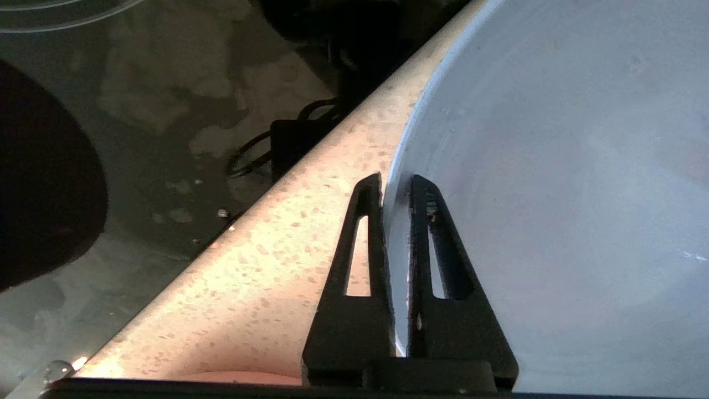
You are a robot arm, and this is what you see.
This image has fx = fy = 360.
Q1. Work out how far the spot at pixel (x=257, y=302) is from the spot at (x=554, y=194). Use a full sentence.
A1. Measured point to point, the spot at pixel (x=257, y=302) and the spot at (x=554, y=194) are 131 mm apart.

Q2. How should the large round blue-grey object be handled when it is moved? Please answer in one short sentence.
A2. It should be held securely by its rim and moved slowly, so that it does not tip or slip.

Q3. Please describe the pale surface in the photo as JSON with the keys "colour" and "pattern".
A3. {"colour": "beige", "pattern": "speckled"}

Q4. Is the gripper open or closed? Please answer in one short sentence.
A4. The gripper is nearly closed, with a narrow gap between its two fingers.

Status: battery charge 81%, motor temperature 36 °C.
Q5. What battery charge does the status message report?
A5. 81%

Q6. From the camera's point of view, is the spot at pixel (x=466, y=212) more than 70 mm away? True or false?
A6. True

